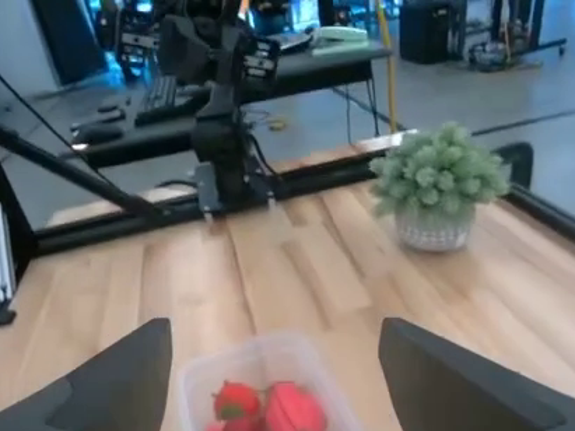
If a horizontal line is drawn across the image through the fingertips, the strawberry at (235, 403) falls below it.
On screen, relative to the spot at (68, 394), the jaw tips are higher.
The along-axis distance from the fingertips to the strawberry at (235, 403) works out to 21.7 centimetres.
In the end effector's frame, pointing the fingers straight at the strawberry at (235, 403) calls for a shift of 1.5 centimetres to the left and 19.5 centimetres down.
